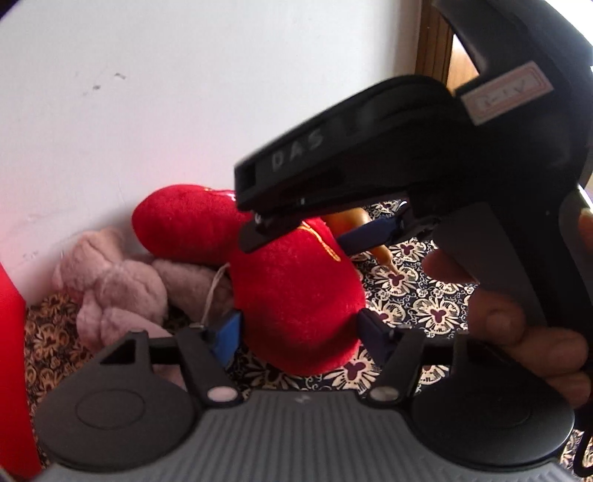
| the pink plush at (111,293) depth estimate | 14.7 centimetres |
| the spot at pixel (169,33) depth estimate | 15.8 centimetres |
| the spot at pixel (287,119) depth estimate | 31.6 centimetres |
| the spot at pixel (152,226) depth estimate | 16.8 centimetres |
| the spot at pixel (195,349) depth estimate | 8.4 centimetres |
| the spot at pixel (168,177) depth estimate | 22.6 centimetres |
